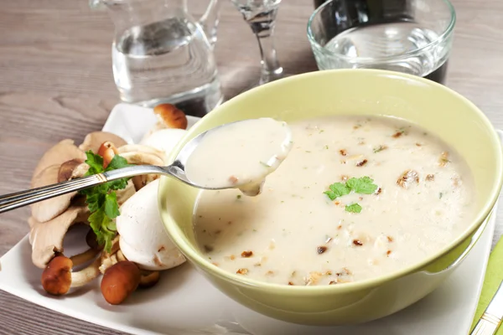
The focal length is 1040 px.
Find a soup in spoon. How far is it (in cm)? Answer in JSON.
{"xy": [240, 154], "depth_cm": 49.0}
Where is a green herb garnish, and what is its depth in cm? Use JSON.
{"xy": [104, 198], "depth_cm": 51.2}
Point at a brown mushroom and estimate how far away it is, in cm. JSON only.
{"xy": [120, 257], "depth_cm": 51.8}
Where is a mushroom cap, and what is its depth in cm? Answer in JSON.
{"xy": [146, 232], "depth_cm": 50.5}
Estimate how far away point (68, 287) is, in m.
0.50
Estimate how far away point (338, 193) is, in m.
0.48
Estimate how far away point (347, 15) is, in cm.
64.3
